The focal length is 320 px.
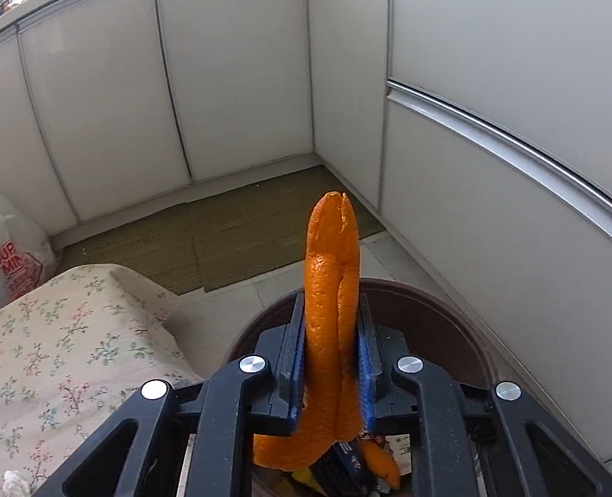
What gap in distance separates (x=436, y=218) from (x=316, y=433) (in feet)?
1.697

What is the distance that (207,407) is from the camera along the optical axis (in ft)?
0.210

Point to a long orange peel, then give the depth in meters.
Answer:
(334, 281), 0.103 meters

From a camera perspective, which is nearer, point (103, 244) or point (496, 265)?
point (496, 265)

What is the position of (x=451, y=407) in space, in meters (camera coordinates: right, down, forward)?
(0.032, 0.037, 0.062)

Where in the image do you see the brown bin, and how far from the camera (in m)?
[463, 328], 0.286 m

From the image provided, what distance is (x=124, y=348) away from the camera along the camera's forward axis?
1.088 ft

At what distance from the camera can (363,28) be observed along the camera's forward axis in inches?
20.75

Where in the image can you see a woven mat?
(230,229)

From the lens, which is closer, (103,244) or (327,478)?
(327,478)

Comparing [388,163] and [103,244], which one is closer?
[388,163]

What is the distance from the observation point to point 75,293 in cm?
39.9

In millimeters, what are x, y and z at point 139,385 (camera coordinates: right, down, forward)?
(-187, 153, 298)

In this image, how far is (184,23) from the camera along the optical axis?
623 millimetres

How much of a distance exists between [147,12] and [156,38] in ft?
0.254

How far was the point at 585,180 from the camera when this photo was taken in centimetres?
24.6

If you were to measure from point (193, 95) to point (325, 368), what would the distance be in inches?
33.95

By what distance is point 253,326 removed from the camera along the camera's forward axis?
12.43 inches

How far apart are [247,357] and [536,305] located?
44.9 centimetres

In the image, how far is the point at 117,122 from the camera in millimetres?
714
